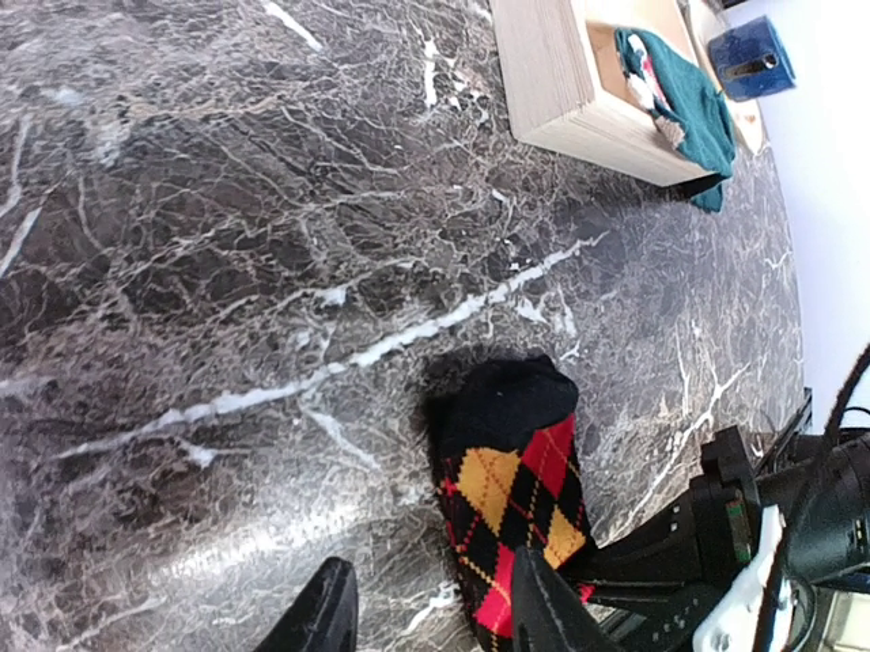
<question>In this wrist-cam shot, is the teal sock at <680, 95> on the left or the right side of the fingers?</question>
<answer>right</answer>
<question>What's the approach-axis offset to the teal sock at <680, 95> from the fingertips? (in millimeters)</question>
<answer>181 mm</answer>
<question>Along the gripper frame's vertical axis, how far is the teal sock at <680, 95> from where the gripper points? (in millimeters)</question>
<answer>up 117 mm</answer>
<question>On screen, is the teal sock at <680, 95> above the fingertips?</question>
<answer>yes</answer>
